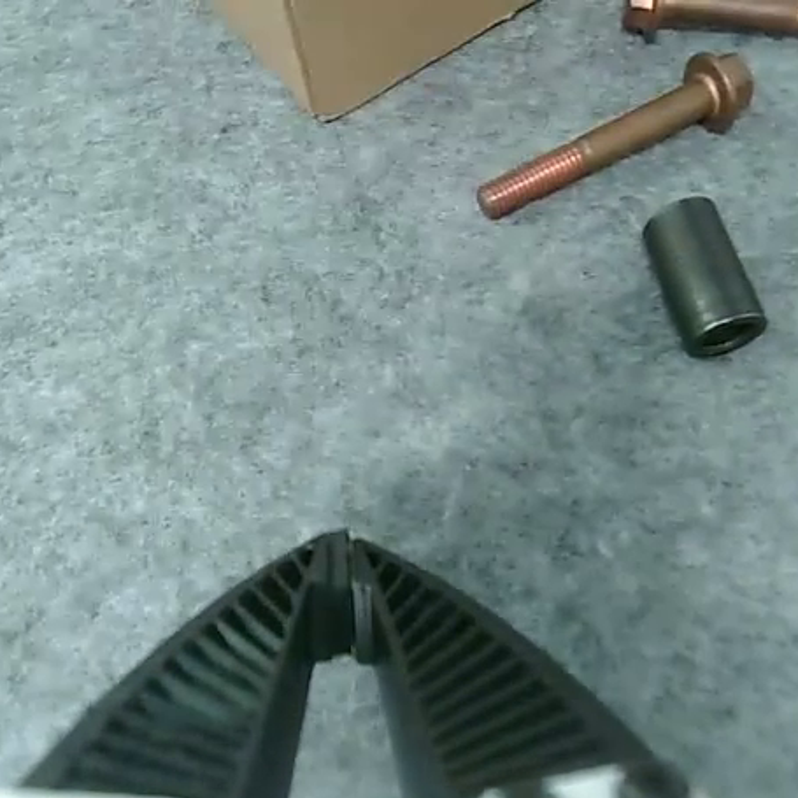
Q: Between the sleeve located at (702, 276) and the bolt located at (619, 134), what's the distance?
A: 0.050 m
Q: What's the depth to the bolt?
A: 0.205 m
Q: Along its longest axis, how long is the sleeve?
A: 0.038 m
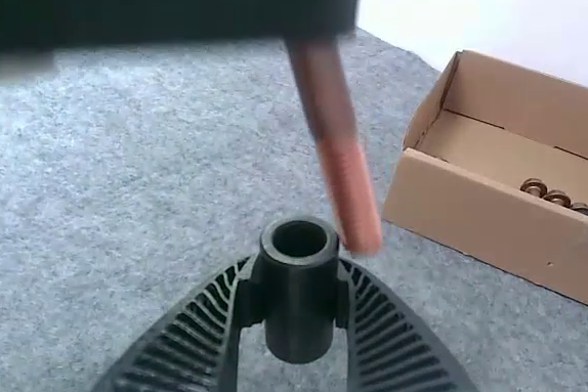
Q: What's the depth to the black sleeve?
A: 0.114 m
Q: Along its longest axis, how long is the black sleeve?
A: 0.042 m
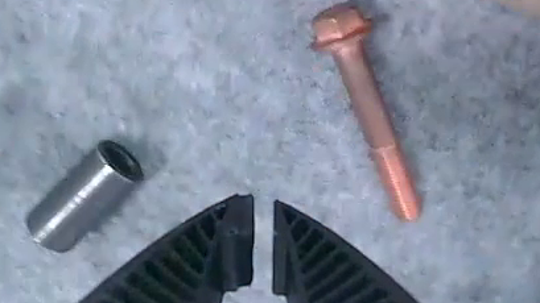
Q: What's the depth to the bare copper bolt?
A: 0.186 m
